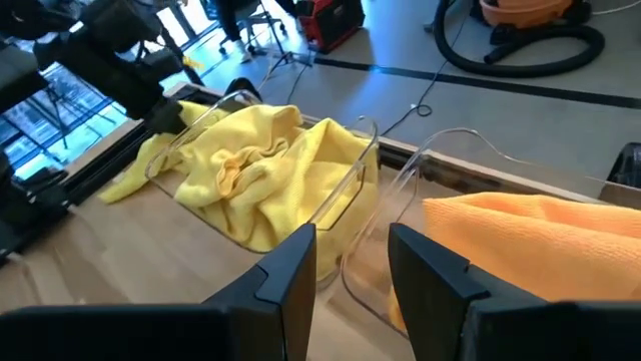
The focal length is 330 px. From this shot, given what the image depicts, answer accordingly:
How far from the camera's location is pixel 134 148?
0.64 meters

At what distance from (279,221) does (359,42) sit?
2.60m

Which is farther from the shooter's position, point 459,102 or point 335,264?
point 459,102

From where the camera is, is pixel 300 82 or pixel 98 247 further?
pixel 300 82

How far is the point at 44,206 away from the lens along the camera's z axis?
55.9 centimetres

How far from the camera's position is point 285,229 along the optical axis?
27.7 centimetres

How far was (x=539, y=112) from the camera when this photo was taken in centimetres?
155.3

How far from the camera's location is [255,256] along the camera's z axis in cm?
38.8

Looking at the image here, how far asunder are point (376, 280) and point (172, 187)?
14.89 inches

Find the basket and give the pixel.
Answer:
[471,135]

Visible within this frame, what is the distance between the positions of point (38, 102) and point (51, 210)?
3099mm

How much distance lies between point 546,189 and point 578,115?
4.965 feet

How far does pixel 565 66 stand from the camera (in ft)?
5.50

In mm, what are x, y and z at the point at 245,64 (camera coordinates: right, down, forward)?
(-735, -1058, 2958)

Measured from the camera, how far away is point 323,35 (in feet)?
8.29

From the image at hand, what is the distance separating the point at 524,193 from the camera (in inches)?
12.70

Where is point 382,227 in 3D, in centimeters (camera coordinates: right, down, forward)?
(6.2, 5.1, 36.0)

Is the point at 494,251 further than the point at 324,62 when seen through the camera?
No
